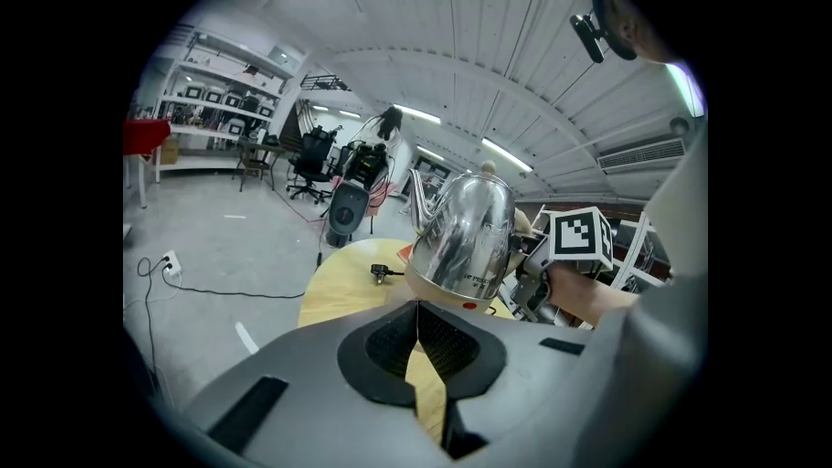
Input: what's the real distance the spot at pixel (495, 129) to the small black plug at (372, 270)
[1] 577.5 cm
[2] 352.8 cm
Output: 2
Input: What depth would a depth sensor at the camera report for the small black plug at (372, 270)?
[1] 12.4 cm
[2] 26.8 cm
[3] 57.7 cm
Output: 2
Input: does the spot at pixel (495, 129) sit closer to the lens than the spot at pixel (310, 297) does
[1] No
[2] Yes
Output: 1
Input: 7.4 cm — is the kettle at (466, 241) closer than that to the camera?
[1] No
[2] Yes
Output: 1
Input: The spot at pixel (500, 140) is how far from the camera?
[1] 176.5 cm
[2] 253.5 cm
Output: 2
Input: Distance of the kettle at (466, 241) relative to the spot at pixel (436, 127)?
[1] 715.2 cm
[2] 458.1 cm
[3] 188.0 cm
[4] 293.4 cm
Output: 2
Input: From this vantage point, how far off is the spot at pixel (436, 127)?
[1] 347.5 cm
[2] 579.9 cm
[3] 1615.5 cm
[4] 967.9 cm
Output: 1
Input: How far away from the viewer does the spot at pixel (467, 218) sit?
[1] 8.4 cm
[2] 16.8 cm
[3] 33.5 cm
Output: 2
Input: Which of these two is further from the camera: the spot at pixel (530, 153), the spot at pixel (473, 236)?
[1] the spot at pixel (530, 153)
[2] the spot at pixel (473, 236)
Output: 1
